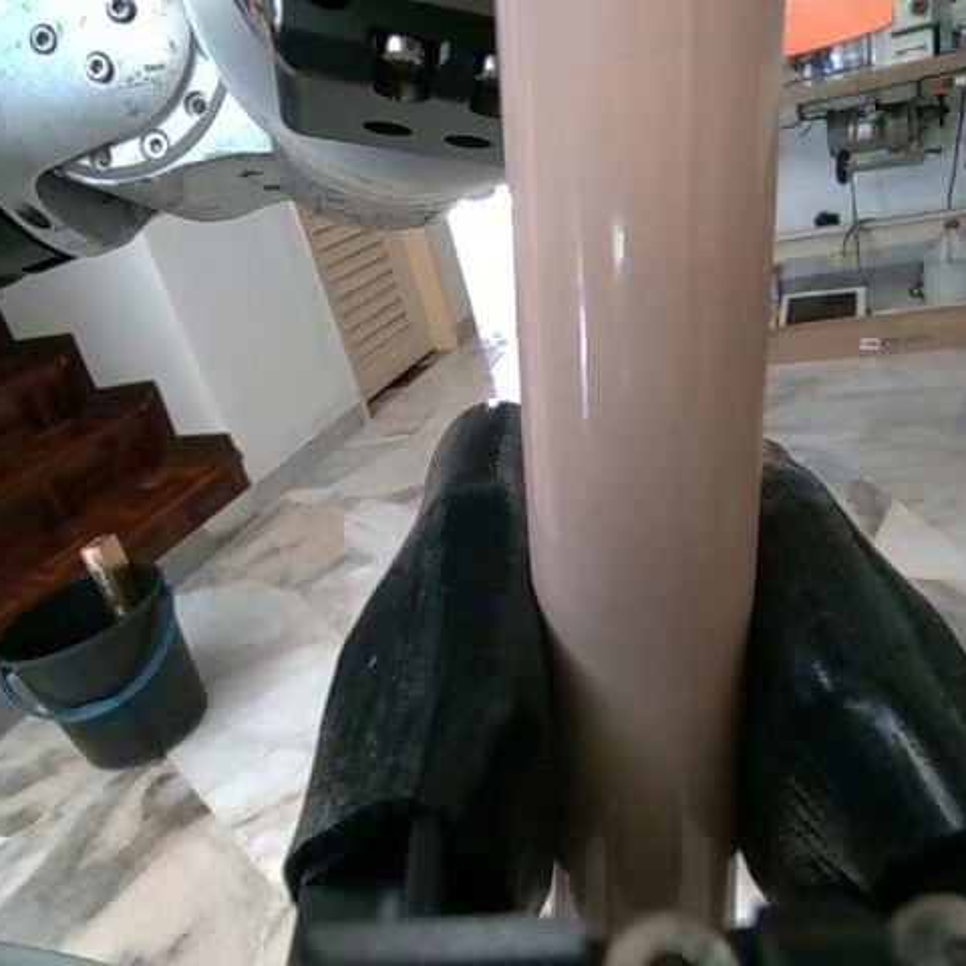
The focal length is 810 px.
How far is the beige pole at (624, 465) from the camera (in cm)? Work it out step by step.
Physical span ≈ 1.7 cm
Opposite edges: (526, 465), (759, 465)
Span in the image = 759 − 526 = 233 px
Distance = focal length × physical span ÷ span in the image = 810 × 1.7 ÷ 233 = 5.9 cm
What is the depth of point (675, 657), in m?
0.060
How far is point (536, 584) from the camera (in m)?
0.063
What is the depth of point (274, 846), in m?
1.125
